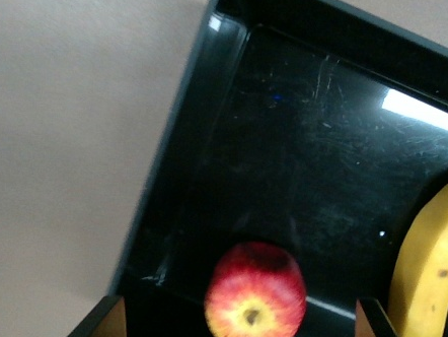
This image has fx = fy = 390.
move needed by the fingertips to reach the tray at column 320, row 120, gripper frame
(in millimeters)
right 51 mm, then up 88 mm, then forward 129 mm
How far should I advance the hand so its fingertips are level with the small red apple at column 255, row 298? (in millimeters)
83 mm
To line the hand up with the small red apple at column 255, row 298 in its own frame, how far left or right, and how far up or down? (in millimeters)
right 5 mm, then down 26 mm
